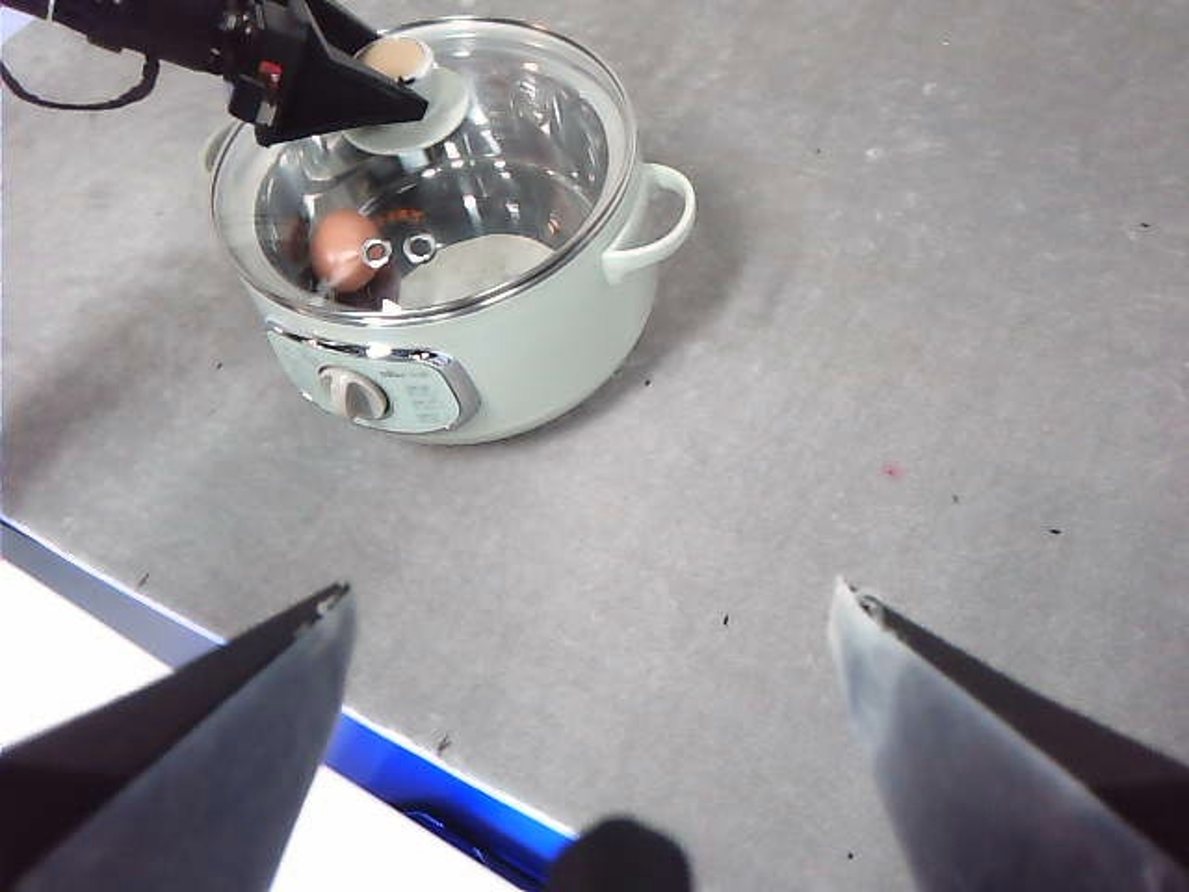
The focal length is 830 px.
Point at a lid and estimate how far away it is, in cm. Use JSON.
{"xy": [394, 223], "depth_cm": 54.7}
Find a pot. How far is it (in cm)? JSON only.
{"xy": [493, 214], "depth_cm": 56.9}
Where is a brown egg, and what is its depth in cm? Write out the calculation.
Position in the image: (340, 233)
Endpoints: (310, 248), (362, 250)
Size in pixels = sqrt((362 - 310)**2 + (250 - 248)**2) = 52 px
True size ~ 3.0 cm
Depth = focal length * true size / size in pixels = 830 * 3.0 / 52 = 47.9 cm
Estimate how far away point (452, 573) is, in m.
0.48
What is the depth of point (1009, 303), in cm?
53.1
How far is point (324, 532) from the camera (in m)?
0.50
